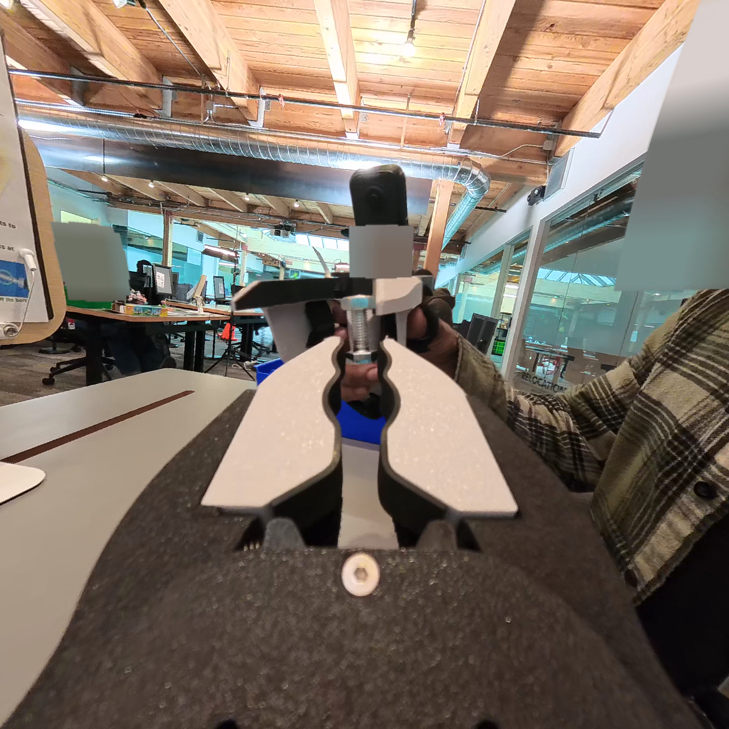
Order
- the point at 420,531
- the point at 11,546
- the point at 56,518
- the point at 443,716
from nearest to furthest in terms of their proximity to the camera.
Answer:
the point at 443,716 < the point at 420,531 < the point at 11,546 < the point at 56,518

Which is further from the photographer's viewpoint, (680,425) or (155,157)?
(155,157)

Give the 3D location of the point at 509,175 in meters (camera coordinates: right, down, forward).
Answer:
(1.745, -2.280, 3.685)

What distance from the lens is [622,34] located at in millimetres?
2384

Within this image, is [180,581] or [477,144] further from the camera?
[477,144]

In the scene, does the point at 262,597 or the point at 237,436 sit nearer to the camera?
the point at 262,597

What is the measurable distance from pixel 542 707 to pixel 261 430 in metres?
0.069

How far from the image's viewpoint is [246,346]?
14.390ft

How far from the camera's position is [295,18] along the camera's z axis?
2.667 metres

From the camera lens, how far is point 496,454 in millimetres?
76

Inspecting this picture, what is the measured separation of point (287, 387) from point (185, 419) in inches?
20.46

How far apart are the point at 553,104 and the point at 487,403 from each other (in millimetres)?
4347

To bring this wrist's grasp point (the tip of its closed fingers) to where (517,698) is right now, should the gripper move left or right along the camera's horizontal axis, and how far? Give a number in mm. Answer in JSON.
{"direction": "right", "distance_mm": 20}

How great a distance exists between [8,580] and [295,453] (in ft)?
1.008

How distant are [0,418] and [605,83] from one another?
4307 millimetres

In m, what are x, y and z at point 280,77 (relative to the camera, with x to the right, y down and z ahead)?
(-0.938, -3.190, 3.397)

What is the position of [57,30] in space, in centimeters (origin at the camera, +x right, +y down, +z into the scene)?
(-317.5, -345.0, 316.4)

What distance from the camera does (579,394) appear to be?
1.321 ft

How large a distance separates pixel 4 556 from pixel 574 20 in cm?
393.7

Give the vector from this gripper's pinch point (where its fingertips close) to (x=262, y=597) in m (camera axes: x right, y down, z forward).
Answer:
(-0.015, 0.045, -0.097)

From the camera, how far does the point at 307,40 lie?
9.436 feet

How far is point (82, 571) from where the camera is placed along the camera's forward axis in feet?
0.760

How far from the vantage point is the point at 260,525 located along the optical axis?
6.2 cm

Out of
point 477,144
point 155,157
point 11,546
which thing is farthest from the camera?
point 155,157

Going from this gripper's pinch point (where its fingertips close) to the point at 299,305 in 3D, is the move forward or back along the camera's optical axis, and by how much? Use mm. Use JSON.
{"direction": "forward", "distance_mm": 74}

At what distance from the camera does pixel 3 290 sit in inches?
11.89

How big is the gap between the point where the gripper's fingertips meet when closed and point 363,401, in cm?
12.3
